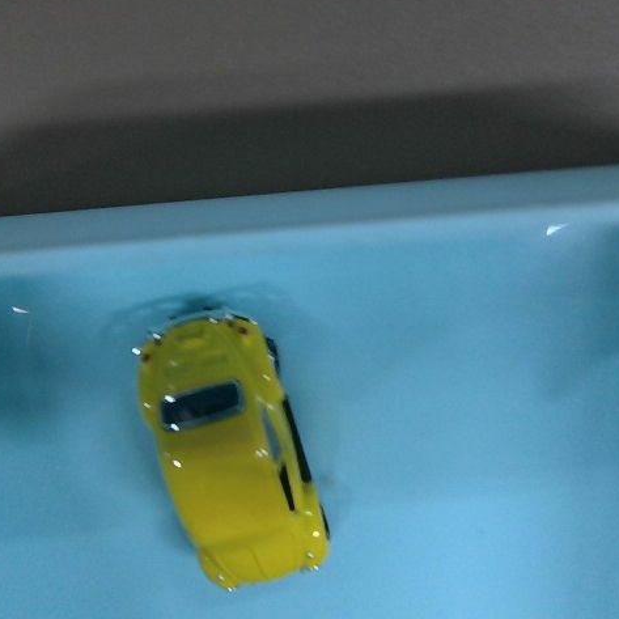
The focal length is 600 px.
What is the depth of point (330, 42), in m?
0.179
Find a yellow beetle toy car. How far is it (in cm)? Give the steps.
Pixel: (213, 402)
Opposite edges: (190, 315), (267, 580)
Apparent size = sqrt((267 - 190)^2 + (580 - 315)^2) = 276 px
Real size: about 9.1 cm
Distance = focal length * real size / apparent size = 600 * 9.1 / 276 = 19.8 cm
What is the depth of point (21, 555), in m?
0.237
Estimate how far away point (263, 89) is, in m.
0.183
